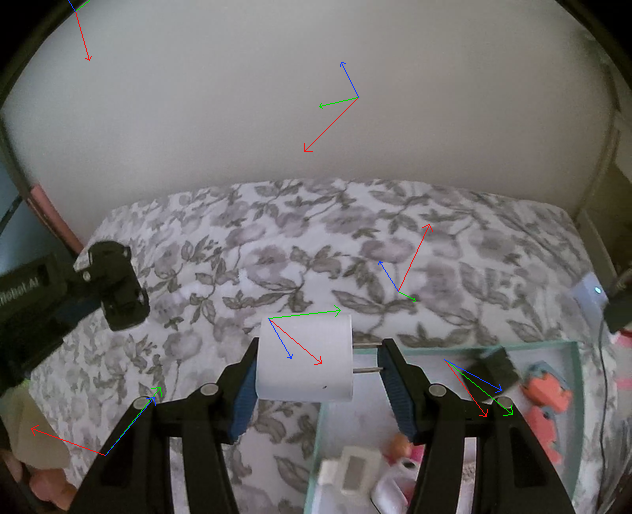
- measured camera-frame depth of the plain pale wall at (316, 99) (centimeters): 31.9
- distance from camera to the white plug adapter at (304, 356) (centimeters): 9.9
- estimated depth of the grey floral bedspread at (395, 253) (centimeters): 29.2
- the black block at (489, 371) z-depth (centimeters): 15.3
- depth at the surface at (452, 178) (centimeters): 37.4
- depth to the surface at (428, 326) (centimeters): 23.4
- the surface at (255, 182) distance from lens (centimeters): 46.9
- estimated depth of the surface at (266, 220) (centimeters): 36.7
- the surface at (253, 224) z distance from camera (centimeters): 36.7
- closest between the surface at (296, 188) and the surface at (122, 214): surface at (296, 188)
